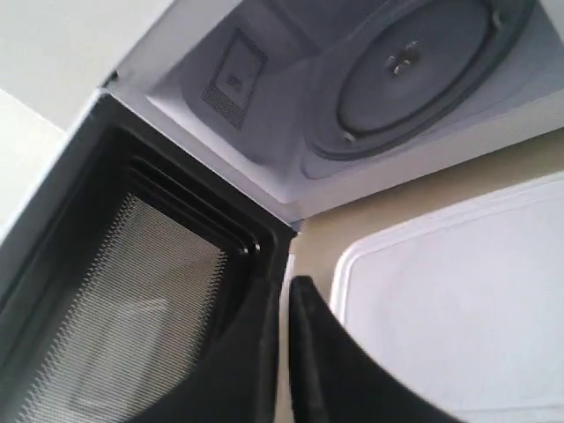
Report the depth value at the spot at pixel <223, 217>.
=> About 0.418 m.
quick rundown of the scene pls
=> Tilted close-up of a microwave with its dark mesh-windowed door swung open, showing a grey interior with a round plate in it. A flat white rectangular piece with rounded corners lies on the beige surface in front. The dark gripper pokes in from the bottom edge.
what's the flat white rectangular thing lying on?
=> It's lying on a beige surface, next to the microwave.
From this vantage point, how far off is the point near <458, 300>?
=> About 0.238 m.
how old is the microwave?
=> Can't tell the microwave's age from the photo.
